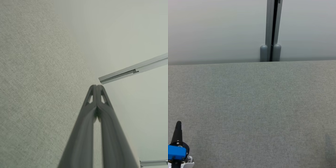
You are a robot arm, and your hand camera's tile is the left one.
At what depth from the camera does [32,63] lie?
0.204 meters

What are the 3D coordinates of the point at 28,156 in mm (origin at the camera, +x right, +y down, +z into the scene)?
(-69, 92, 155)

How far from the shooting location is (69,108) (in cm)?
24.0

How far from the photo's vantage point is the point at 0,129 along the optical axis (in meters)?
0.141

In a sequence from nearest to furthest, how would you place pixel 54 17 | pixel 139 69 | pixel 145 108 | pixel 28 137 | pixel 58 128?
pixel 28 137 < pixel 58 128 < pixel 54 17 < pixel 139 69 < pixel 145 108

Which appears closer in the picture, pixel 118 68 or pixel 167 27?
pixel 167 27

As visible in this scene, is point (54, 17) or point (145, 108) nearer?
point (54, 17)

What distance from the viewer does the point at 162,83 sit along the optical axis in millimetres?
687

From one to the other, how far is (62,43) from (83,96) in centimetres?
14.7

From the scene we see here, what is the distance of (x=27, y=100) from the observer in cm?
17.5

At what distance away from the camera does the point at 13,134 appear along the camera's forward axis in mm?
149

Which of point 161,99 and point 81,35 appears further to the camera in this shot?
point 161,99

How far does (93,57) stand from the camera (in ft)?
2.361

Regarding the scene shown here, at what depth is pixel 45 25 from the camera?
0.267 meters

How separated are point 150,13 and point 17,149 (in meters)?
0.696

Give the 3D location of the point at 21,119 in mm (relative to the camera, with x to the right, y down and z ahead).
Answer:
(-80, 46, 162)

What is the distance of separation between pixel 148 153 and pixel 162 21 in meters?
1.152

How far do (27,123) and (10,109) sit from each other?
0.030 m

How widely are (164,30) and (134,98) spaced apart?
0.481 metres

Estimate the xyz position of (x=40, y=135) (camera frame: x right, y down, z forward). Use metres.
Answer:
(-0.062, 0.073, 0.175)

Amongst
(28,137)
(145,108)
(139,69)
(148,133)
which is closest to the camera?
(28,137)

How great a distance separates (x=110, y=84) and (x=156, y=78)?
0.302 m

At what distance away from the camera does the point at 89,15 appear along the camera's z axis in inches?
23.63
